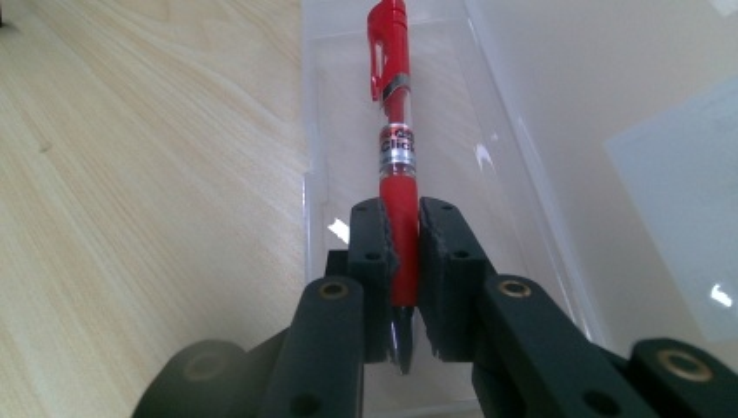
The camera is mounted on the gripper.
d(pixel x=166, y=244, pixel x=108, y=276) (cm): 2
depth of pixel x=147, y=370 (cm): 12
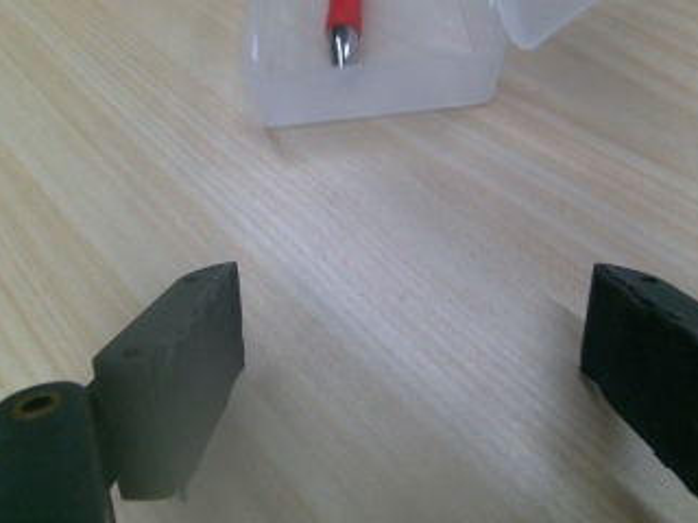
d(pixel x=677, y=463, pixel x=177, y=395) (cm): 7
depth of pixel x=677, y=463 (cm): 7
